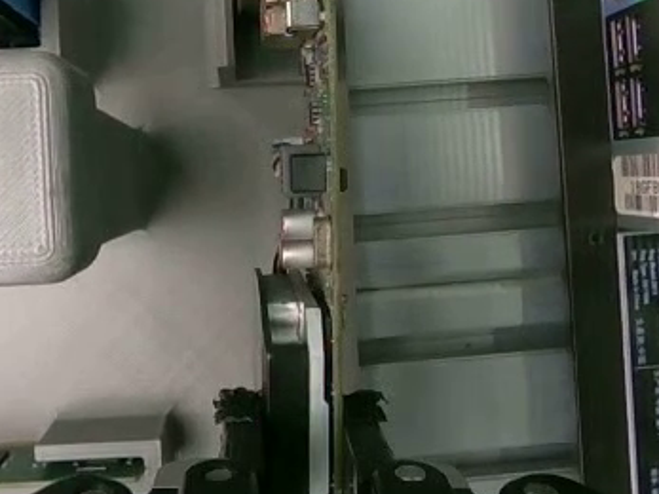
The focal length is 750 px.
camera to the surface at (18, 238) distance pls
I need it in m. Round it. 0.09 m
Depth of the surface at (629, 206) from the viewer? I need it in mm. 222 mm
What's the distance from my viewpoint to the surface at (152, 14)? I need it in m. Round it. 0.22 m
